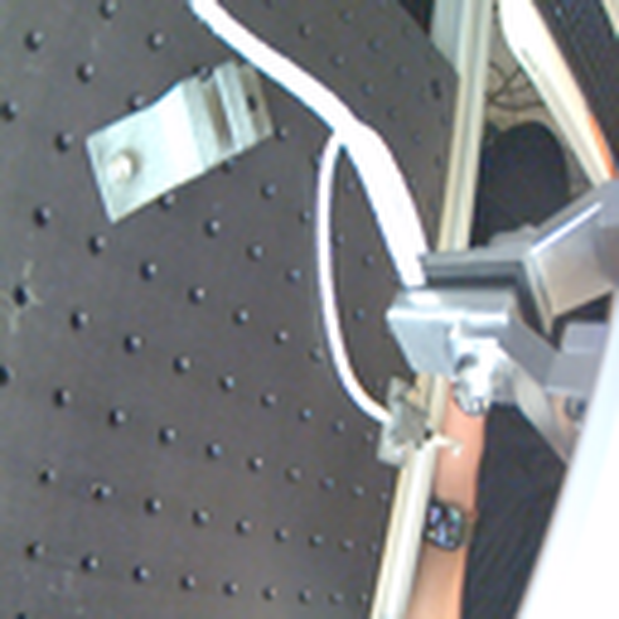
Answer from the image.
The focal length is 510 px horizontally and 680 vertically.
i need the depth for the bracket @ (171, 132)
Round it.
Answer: 21 cm
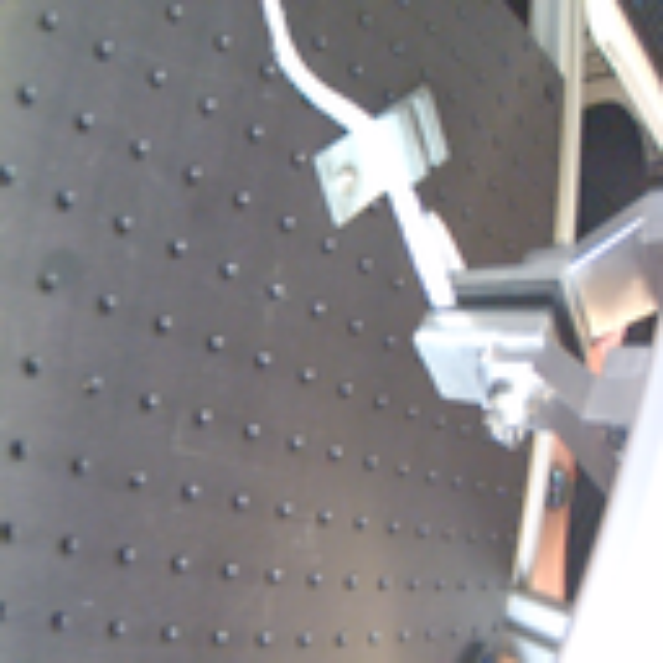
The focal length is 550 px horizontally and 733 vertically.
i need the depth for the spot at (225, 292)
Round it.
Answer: 24 cm
